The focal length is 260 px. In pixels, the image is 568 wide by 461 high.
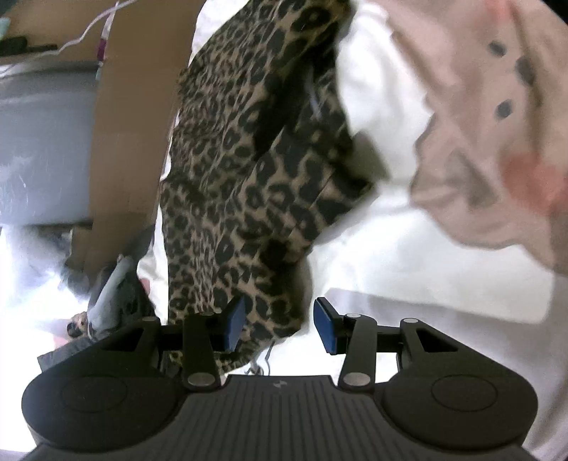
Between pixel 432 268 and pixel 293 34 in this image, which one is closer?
pixel 432 268

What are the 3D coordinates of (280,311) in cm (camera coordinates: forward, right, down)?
(20.5, -0.1, 5.5)

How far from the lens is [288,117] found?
0.665ft

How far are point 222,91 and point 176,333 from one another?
0.276 m

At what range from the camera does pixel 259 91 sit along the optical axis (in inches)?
7.45

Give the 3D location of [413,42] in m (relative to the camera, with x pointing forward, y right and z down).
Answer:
(0.109, 0.079, -0.119)

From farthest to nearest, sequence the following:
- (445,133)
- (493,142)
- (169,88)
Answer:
(169,88) > (445,133) > (493,142)

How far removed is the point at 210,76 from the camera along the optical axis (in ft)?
1.008

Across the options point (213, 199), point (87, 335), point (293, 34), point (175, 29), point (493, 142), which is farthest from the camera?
point (87, 335)

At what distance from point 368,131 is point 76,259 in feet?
3.163

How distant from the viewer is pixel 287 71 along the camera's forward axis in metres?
0.178

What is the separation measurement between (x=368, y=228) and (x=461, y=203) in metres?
0.061

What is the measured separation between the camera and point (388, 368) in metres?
0.135

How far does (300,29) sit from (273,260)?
188 mm

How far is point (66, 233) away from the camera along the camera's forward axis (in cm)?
67.3

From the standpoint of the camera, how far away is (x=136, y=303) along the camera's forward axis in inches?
23.55

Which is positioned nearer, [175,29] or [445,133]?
[445,133]

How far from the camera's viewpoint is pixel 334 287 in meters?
0.182

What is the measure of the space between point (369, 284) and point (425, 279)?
0.125 feet

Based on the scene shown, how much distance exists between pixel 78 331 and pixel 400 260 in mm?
1026

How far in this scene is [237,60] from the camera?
0.243 metres

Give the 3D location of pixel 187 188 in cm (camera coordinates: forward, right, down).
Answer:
(32.7, -12.4, -7.0)

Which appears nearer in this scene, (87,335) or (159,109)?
(159,109)
